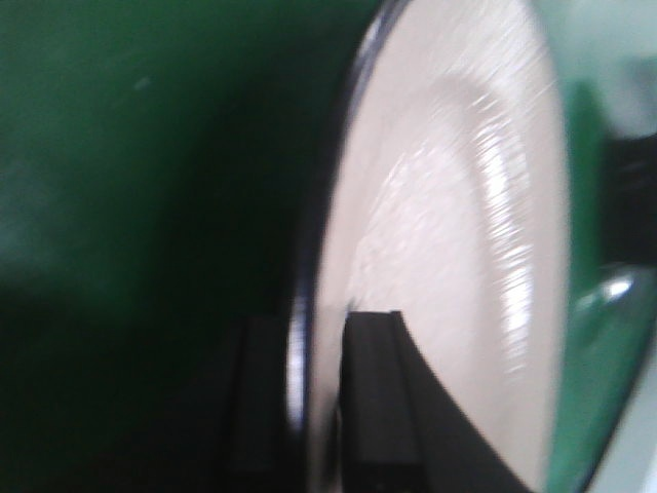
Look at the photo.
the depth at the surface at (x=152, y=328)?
12.8cm

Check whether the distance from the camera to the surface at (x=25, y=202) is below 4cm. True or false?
false

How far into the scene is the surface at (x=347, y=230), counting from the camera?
12.6cm

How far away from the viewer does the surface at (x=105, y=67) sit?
11.2cm

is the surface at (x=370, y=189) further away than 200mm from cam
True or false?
false

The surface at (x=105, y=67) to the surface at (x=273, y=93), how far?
5.5cm

